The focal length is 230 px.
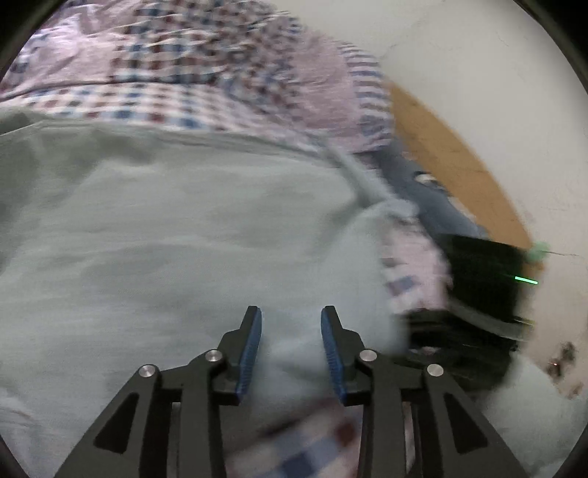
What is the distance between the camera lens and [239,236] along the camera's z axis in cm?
20.0

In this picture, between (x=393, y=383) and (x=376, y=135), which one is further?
(x=376, y=135)

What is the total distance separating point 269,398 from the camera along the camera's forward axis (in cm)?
11.9

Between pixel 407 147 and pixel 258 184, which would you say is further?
pixel 407 147

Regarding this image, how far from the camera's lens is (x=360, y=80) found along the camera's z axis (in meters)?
0.569

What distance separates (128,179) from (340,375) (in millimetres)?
219

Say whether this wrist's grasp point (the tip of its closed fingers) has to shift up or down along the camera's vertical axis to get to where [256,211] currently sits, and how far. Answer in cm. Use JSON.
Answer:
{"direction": "up", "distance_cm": 8.0}

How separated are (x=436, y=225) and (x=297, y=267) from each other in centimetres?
62.0

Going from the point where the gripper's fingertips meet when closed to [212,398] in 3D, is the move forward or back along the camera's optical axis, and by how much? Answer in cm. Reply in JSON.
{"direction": "back", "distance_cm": 6.9}

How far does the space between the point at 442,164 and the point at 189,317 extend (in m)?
1.142

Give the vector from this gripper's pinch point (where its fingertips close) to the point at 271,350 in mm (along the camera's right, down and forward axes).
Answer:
(-12, 27, 7)

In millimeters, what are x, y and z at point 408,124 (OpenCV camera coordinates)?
(619, -674, 911)

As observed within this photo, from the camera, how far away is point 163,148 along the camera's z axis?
20.4 centimetres

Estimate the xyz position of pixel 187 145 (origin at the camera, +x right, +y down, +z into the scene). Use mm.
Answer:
(-121, -131, 228)

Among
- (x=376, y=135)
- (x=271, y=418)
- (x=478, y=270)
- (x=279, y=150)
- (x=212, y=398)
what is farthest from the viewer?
(x=376, y=135)

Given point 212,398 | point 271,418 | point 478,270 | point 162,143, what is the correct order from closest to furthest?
point 212,398, point 271,418, point 478,270, point 162,143

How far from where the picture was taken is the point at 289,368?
5.33 inches

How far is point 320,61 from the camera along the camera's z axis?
1.878ft

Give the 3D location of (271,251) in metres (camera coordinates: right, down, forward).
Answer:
(-0.016, -0.003, 0.206)

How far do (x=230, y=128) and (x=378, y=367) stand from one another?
1.172 feet

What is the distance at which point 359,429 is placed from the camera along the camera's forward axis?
140 millimetres

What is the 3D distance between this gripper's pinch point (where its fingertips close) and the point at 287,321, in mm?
31

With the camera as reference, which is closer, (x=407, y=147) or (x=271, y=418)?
(x=271, y=418)

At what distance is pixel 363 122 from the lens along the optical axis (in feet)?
1.987

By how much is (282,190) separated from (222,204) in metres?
0.095

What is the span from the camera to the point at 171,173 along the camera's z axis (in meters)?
0.193

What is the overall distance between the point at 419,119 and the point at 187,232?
4.030 ft
